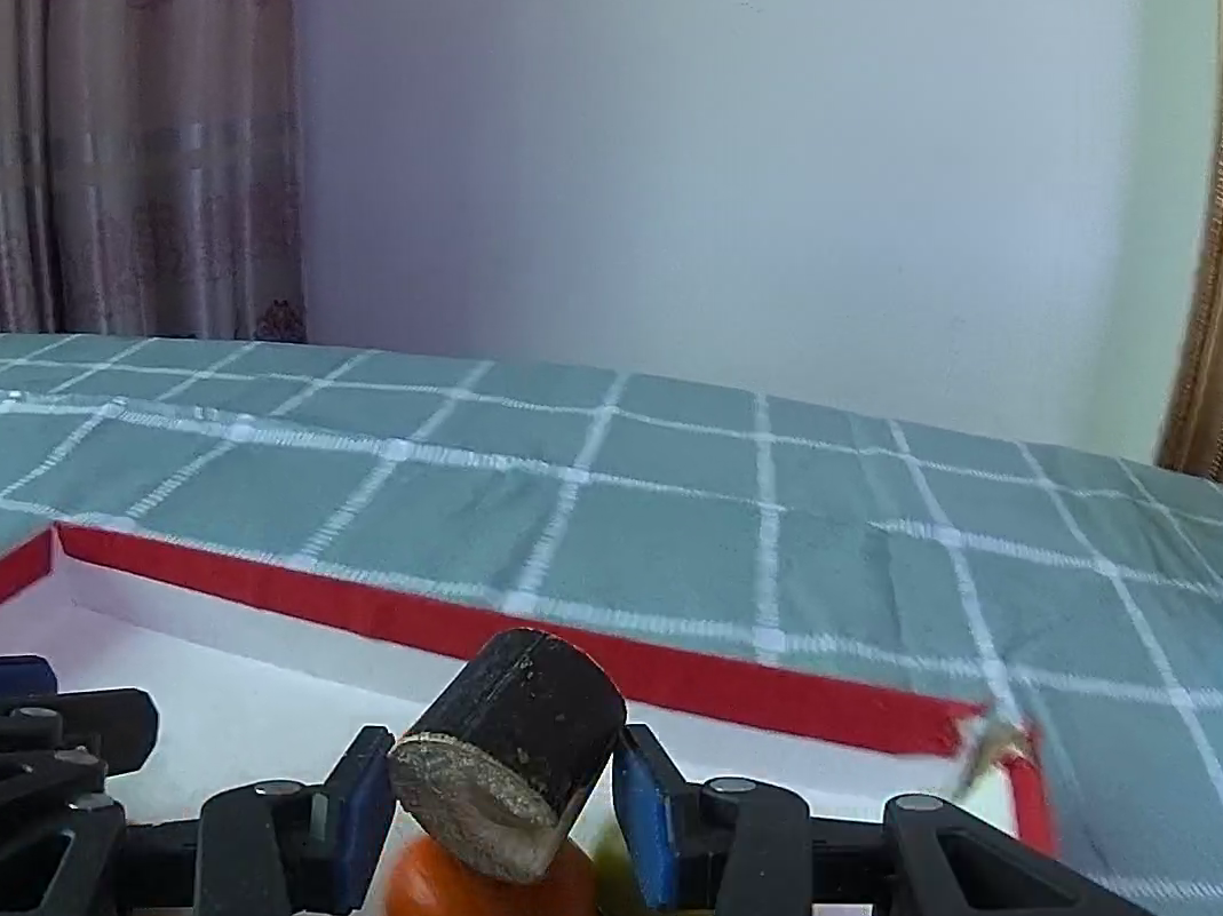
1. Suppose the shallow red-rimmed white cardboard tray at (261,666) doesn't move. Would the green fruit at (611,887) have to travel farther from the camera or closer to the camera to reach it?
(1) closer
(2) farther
(2)
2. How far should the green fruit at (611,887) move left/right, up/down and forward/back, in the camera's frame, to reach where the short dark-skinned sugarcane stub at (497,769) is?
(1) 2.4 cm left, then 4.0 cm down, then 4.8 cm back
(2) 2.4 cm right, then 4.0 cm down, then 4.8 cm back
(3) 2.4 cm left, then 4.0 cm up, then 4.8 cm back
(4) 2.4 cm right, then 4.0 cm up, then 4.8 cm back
(3)
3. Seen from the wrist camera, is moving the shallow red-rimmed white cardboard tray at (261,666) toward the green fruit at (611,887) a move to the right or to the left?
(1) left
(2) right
(2)
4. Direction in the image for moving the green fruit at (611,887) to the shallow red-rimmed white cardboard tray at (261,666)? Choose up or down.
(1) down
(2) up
(2)
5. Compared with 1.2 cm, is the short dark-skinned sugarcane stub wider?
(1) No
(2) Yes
(2)
